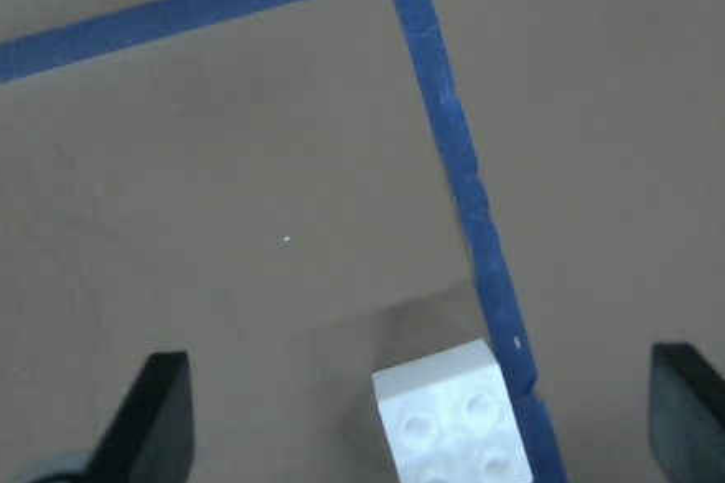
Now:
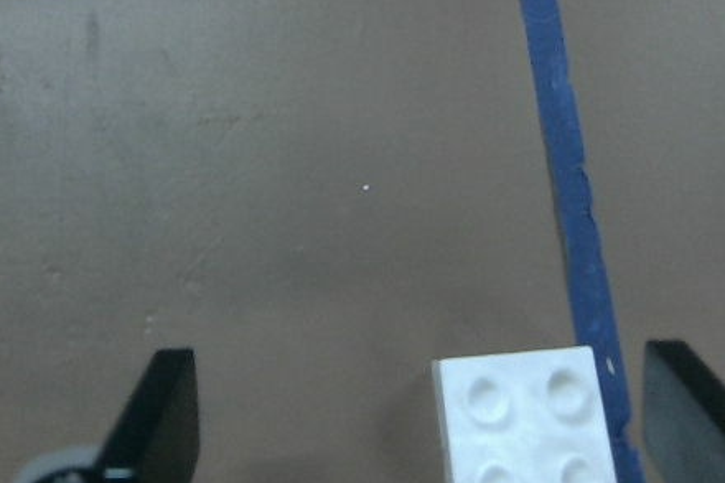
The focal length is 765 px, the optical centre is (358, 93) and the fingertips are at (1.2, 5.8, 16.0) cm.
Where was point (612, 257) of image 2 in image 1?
[510, 251]
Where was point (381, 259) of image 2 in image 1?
[313, 298]
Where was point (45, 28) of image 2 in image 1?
out of view
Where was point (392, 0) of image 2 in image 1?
[273, 43]
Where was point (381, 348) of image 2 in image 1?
[328, 372]
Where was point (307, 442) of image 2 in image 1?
[280, 458]
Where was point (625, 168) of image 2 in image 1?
[515, 168]
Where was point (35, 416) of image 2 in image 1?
out of view
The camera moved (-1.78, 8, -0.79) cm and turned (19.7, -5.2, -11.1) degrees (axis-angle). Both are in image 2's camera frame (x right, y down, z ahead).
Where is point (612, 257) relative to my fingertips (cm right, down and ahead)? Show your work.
In image 1: (510, 251)
Lens distortion: small
With the camera's turn undone = (510, 251) rotated by (-19.7, 5.2, 11.1) degrees = (546, 607)
Shift in y = 607 - 257 = 350 px
Pixels from centre = 607 - 93 = 514 px
Depth = (focal length * move down - pixels from centre * move ahead) / shift = (765 * 8 - 514 * (-0.79)) / 350 = (6120 - (-406.06)) / 350 = 6526.06 / 350 = 18.6 cm
Right of the camera = (x - centre x) * depth / focal length = (612 - 358) * 18.6 / 765 = 6.2 cm
Down from the camera = (y - centre y) * depth / focal length = (257 - 93) * 18.6 / 765 = 4.0 cm
From the fingertips = (right, down, depth) - fingertips = (6.2, 4.0, 18.6) - (1.2, 5.8, 16.0) = (5.0, -1.8, 2.6) cm
Between the fingers? no
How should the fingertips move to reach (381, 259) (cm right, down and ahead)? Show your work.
In image 1: (313, 298)
Lens distortion: small
With the camera's turn undone = (313, 298) rotated by (-19.7, 5.2, 11.1) degrees = (307, 611)
Shift in y = 611 - 259 = 352 px
Pixels from centre = 611 - 93 = 518 px
Depth = (focal length * move down - pixels from centre * move ahead) / shift = (765 * 8 - 518 * (-0.79)) / 352 = (6120 - (-409.22)) / 352 = 6529.22 / 352 = 18.5 cm
Right of the camera = (x - centre x) * depth / focal length = (381 - 358) * 18.5 / 765 = 0.6 cm
Down from the camera = (y - centre y) * depth / focal length = (259 - 93) * 18.5 / 765 = 4.0 cm
From the fingertips = (right, down, depth) - fingertips = (0.6, 4.0, 18.5) - (1.2, 5.8, 16.0) = (-0.6, -1.8, 2.5) cm
Between the fingers? no
